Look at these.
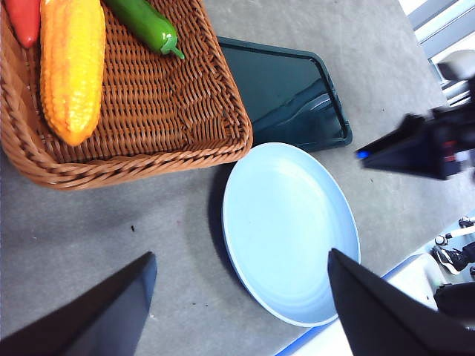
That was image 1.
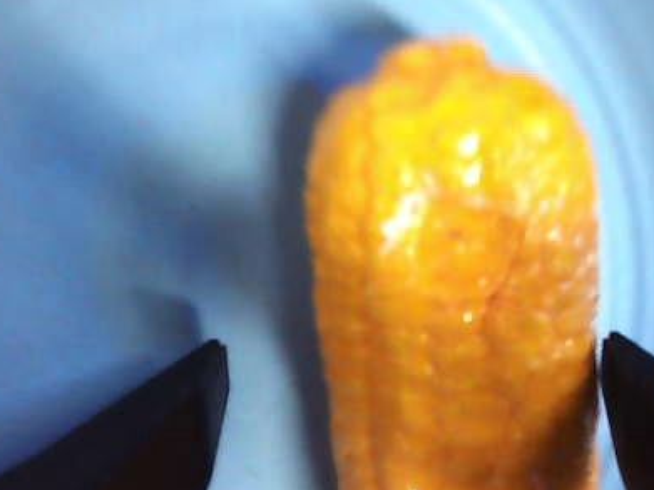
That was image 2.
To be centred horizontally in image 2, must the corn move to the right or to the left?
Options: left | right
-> left
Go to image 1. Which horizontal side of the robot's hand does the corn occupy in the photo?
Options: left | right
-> left
